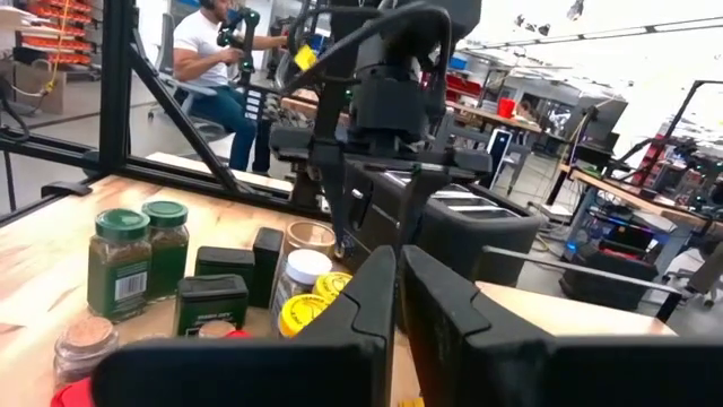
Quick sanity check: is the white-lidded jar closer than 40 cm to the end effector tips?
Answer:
Yes
